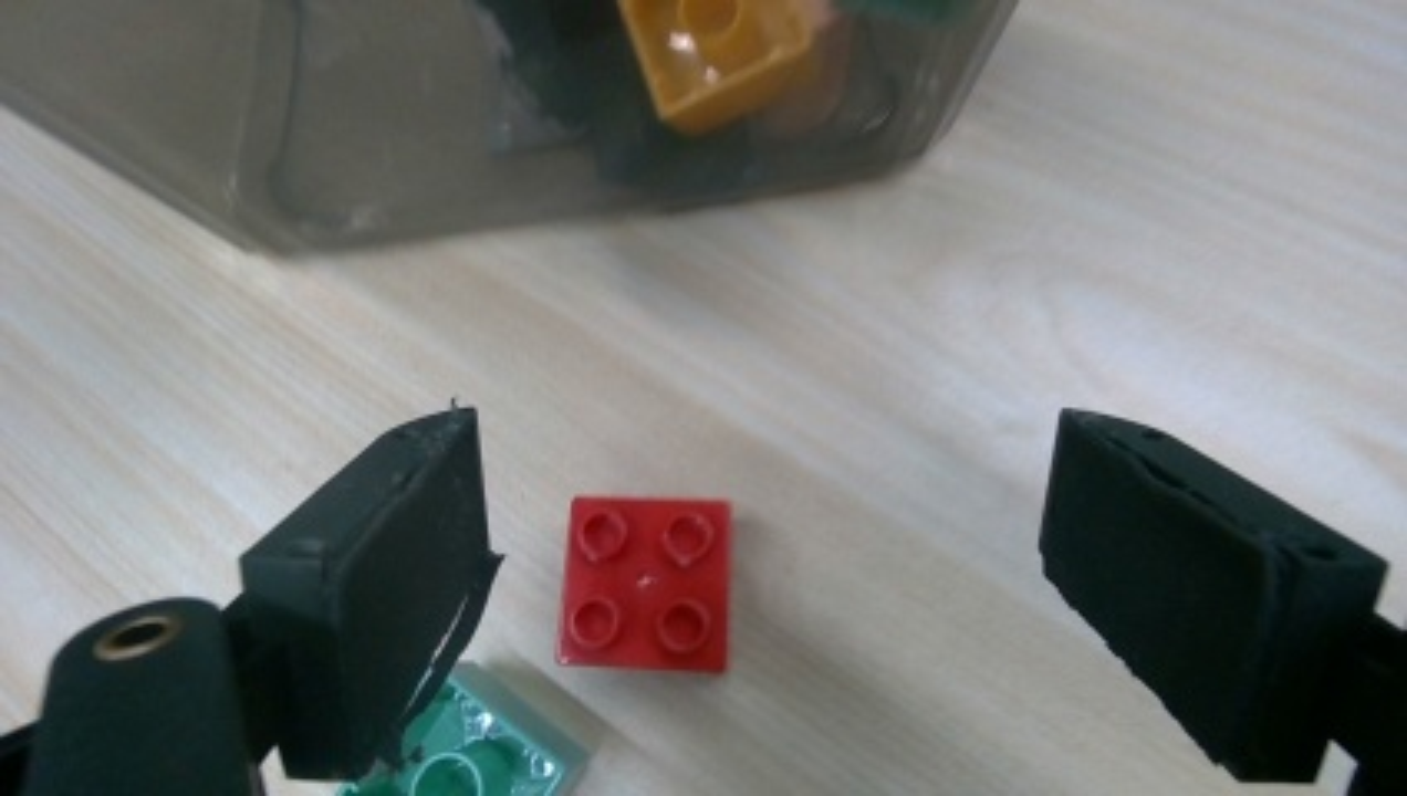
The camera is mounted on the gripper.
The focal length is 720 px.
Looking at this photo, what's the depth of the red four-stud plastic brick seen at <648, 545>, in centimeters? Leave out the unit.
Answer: 13.8
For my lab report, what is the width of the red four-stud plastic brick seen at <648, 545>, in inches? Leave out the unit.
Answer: 1.2
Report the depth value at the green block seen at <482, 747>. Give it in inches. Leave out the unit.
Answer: 5.1
